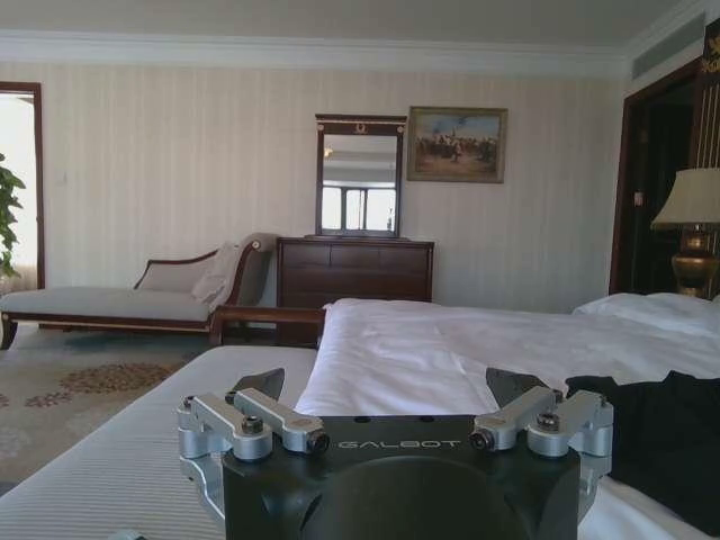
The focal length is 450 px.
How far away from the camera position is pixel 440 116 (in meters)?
3.57

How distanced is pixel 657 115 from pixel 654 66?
362mm

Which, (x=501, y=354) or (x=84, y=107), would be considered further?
(x=84, y=107)

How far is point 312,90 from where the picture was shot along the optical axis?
358.2 centimetres

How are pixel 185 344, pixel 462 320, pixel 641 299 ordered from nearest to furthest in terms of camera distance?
pixel 462 320, pixel 641 299, pixel 185 344

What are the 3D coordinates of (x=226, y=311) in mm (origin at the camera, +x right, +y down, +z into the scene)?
(-547, 141, 1791)

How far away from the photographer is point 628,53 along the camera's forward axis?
11.271ft

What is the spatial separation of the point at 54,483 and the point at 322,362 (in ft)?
1.70

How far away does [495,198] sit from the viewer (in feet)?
11.91

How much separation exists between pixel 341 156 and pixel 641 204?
7.833 feet

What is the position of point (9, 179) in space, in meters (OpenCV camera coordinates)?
(-3.134, -0.864, 3.907)

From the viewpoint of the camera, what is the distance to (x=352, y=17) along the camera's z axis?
314.6 centimetres

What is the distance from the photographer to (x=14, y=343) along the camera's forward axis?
3210 millimetres

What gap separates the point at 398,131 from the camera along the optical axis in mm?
3540

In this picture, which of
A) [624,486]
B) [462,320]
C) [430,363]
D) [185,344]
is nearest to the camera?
[624,486]

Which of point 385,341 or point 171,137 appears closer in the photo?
point 385,341

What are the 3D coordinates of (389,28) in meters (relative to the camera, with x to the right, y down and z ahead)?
(0.210, -1.859, 3.301)

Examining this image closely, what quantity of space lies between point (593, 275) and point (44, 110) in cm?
473.8

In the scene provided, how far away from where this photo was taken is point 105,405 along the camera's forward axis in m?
2.16

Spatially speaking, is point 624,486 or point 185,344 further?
point 185,344

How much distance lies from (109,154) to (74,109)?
45.8cm

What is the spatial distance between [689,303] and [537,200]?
2094 mm

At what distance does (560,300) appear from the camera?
144.81 inches
